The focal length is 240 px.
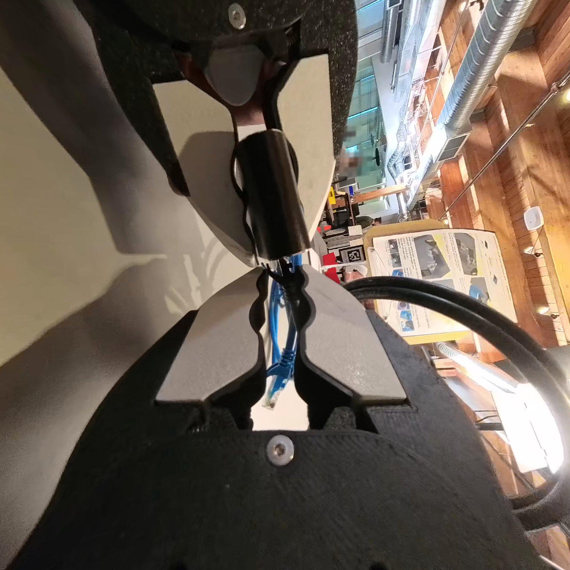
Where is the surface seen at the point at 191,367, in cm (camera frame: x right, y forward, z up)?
(-2.8, 7.2, -2.5)

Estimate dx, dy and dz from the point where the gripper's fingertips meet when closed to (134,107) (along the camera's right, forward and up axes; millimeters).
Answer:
(-55, -55, 58)

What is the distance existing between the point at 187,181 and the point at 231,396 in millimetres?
92

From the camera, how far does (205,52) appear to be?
8.8cm

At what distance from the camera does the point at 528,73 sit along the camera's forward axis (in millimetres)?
2900

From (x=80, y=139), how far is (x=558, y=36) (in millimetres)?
4751

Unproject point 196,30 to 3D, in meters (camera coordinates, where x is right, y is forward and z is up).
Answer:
(-0.030, 0.081, 0.086)

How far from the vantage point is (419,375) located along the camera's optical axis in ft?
0.23

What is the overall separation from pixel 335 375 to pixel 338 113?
0.11 meters

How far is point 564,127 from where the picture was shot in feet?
8.93

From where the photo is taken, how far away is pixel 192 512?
0.04 metres

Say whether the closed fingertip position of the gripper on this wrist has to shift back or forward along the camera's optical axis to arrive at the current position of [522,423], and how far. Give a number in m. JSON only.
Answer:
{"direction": "forward", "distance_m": 0.464}

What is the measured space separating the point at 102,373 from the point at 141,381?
54 millimetres

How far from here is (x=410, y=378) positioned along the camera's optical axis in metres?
0.07

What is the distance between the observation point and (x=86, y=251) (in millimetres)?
106

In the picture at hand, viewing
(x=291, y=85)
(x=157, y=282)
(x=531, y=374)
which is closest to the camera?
(x=531, y=374)

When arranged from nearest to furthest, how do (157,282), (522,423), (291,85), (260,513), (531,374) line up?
1. (260,513)
2. (531,374)
3. (291,85)
4. (157,282)
5. (522,423)

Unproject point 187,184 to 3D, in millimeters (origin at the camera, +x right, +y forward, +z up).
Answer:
(-44, 108, 45)

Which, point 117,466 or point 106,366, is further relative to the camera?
point 106,366

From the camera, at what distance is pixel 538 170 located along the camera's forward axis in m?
2.80

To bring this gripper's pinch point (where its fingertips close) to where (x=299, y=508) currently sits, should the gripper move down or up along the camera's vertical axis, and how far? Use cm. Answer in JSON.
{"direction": "down", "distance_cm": 4.8}

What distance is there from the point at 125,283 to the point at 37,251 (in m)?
0.04

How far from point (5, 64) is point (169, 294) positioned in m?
0.11

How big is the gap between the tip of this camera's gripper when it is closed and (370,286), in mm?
54

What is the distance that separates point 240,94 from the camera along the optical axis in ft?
0.39

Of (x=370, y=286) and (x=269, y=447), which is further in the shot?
(x=370, y=286)

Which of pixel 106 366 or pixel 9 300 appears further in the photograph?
pixel 106 366
